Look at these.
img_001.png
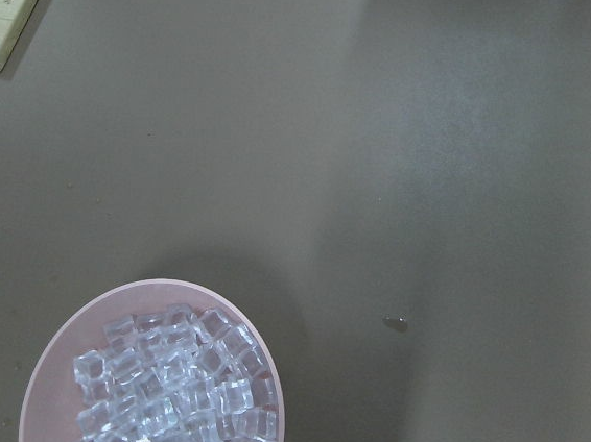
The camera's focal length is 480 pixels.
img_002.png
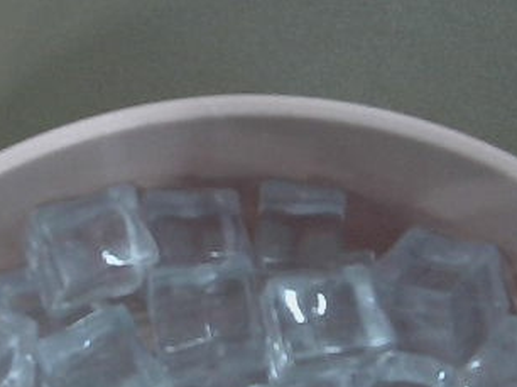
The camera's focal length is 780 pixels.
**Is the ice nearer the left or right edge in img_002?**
Right.

